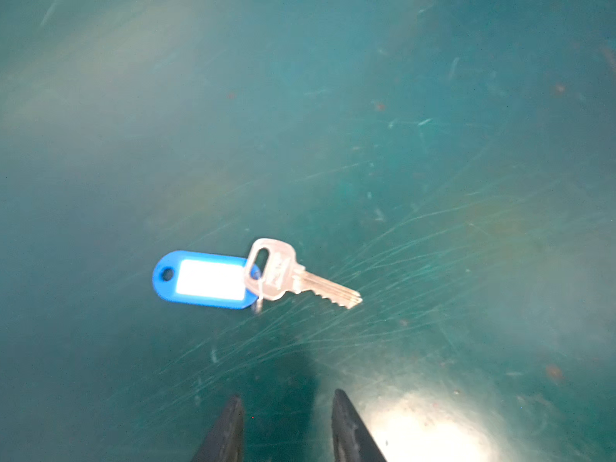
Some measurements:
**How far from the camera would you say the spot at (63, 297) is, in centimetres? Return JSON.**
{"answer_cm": 10.5}

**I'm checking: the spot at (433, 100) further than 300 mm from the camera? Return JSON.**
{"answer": false}

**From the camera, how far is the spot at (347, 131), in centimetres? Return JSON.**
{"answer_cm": 14.0}

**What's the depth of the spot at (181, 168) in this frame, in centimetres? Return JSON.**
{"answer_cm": 12.7}

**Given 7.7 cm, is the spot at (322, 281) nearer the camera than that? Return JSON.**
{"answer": false}

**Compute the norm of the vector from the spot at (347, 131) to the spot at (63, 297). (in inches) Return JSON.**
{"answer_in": 6.1}

